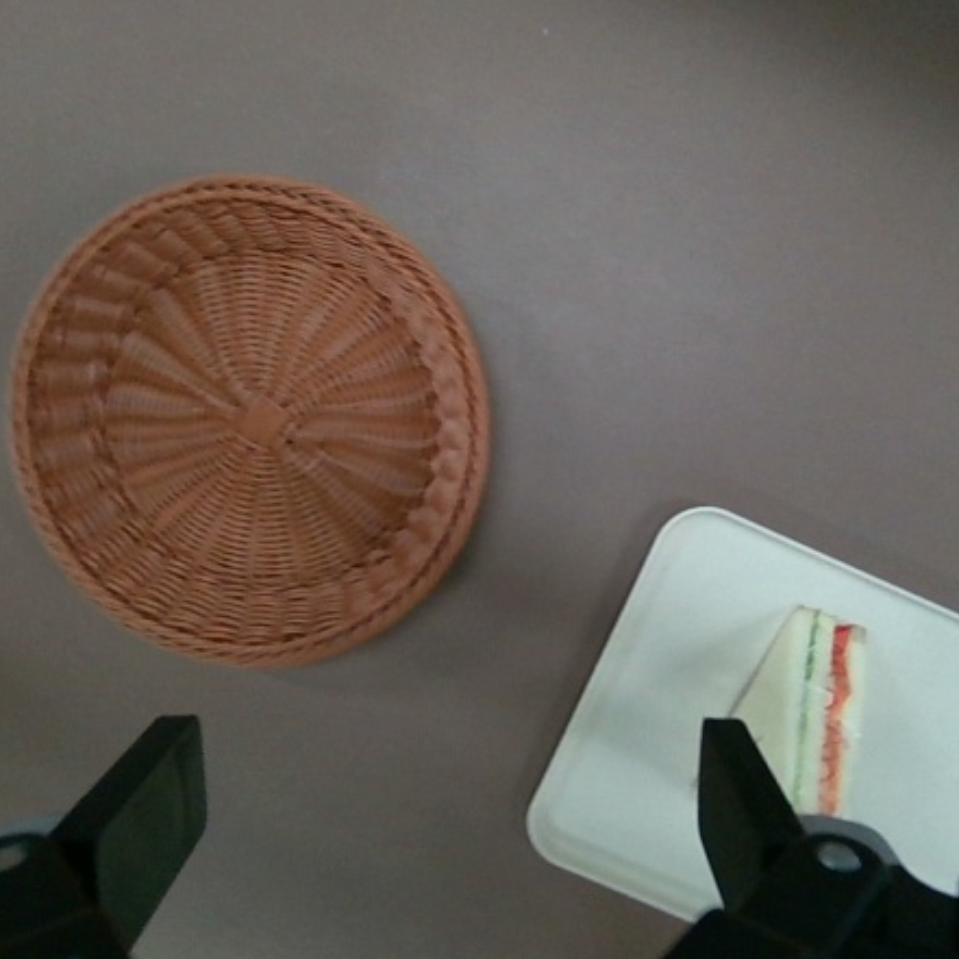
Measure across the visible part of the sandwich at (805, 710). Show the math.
Real size ~ 7.8 cm
Endpoints: (743, 698), (860, 721)
Size in pixels = sqrt((860 - 743)**2 + (721 - 698)**2) = 119 px
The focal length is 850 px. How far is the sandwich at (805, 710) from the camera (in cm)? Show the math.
Distance = focal length * real size / size in pixels = 850 * 7.8 / 119 = 55.7 cm
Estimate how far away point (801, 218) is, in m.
0.531
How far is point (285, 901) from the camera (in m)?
0.585
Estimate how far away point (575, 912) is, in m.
0.578
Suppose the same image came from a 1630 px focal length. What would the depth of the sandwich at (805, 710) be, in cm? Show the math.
Distance = focal length * real size / size in pixels = 1630 * 7.8 / 119 = 106.8 cm
